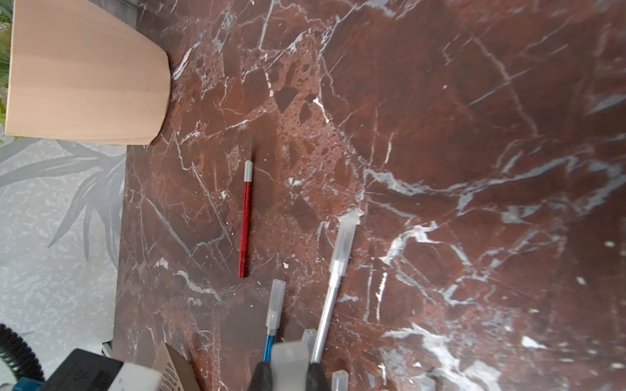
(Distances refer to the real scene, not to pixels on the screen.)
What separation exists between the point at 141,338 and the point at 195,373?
18.8cm

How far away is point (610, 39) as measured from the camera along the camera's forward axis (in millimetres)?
147

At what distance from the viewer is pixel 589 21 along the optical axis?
152mm

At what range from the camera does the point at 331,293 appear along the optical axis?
8.55 inches

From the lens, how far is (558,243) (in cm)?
15.0

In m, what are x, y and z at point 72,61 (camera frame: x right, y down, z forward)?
(-0.290, -0.150, 0.326)

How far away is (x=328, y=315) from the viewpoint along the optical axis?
219 mm

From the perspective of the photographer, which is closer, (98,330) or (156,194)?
(156,194)

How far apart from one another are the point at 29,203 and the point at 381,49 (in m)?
0.660

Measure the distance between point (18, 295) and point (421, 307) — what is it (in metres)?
0.711

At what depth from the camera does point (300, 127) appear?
0.261 m

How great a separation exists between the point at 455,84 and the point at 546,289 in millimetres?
115

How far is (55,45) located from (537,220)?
471mm

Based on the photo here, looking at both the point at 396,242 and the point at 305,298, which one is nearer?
the point at 396,242

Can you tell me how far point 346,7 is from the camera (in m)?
0.241

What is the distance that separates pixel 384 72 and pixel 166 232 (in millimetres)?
372

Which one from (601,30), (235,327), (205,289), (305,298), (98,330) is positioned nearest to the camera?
(601,30)

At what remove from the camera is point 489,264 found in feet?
0.544

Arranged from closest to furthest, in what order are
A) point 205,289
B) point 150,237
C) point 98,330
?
point 205,289, point 150,237, point 98,330

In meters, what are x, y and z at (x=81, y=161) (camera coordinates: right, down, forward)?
(-0.481, -0.066, 0.553)

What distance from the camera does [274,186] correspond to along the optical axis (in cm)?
27.7

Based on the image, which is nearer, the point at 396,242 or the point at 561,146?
the point at 561,146

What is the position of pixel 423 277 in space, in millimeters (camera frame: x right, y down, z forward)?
(68, 49, 186)
